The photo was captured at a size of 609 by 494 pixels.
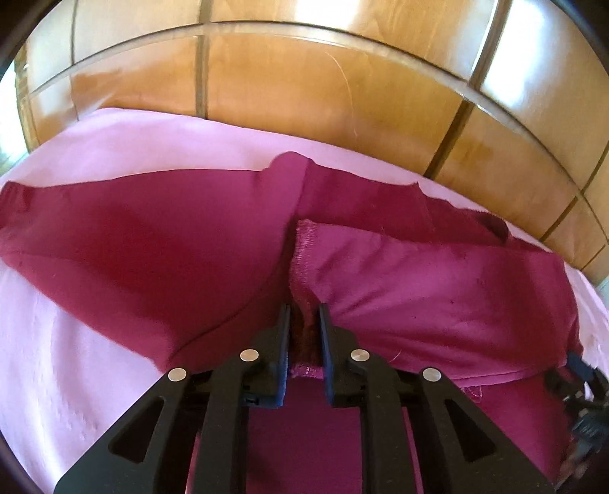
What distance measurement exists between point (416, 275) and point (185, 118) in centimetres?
37.1

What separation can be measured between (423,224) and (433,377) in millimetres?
156

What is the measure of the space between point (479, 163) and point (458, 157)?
4.7 centimetres

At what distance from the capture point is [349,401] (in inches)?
2.54

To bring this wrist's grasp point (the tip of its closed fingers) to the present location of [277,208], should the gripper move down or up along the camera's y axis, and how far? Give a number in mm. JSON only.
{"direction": "up", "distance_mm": 65}

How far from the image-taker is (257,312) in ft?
0.398

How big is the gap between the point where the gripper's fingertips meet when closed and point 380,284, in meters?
0.049

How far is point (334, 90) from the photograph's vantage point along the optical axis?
27.9 centimetres

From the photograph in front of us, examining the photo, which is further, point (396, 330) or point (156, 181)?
point (156, 181)

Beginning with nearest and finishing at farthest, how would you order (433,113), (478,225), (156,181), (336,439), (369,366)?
(369,366) < (336,439) < (156,181) < (478,225) < (433,113)

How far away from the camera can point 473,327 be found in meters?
0.131

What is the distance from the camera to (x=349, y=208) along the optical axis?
18.0 cm

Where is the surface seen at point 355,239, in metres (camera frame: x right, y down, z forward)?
(0.032, -0.008, 0.145)

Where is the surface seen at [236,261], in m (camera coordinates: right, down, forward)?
(-0.040, 0.005, 0.137)

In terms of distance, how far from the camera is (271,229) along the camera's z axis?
0.503 feet

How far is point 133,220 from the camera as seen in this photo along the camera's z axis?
0.427ft

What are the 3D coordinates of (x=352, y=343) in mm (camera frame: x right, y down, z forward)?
(19, 36, 87)

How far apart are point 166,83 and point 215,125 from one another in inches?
6.09

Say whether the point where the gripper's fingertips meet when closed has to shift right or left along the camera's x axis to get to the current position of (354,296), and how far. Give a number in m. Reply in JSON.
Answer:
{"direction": "right", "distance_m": 0.030}

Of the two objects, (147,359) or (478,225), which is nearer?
(147,359)

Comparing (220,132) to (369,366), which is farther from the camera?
(220,132)

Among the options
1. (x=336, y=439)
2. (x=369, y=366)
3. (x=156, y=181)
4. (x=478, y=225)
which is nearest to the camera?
(x=369, y=366)

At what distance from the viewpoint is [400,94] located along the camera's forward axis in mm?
263

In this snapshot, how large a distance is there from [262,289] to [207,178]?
0.100 m

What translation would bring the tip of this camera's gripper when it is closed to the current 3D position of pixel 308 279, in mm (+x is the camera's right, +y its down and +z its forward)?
(3, -20, 1)

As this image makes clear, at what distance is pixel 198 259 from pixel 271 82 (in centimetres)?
29.5

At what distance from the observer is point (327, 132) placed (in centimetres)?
33.2
